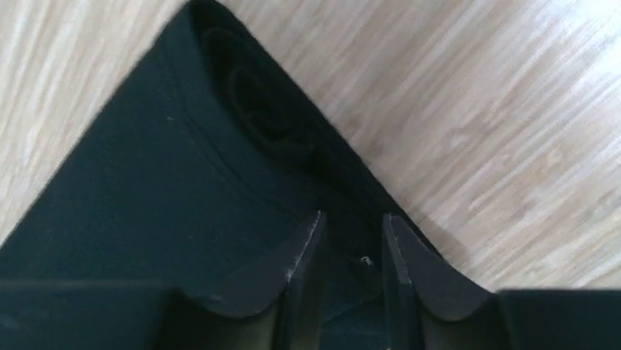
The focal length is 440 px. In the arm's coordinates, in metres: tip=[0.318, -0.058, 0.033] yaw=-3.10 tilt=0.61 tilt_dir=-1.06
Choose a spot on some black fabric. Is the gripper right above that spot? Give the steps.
Black fabric: pixel (207, 155)
Spot straight below the gripper: (366, 206)
Offset right in the image ≈ -0.065 m
Offset up in the image ≈ 0.015 m
Image right, in the arm's axes = (cos(yaw), sin(yaw)) = (cos(-3.10), sin(-3.10)) = (-0.999, -0.042)
Image up, in the arm's axes = (-sin(yaw), cos(yaw)) = (0.042, -0.999)
Move = offset right × image right + offset up × image up = -0.065 × (-0.999, -0.042) + 0.015 × (0.042, -0.999) = (0.066, -0.012) m
Goal = tip + move = (0.318, -0.058) + (0.066, -0.012) = (0.384, -0.070) m
Length of the move = √(0.066² + (-0.012)²) = 0.067 m
Lined up (within 0.02 m)? 0.067 ≥ 0.02, so no
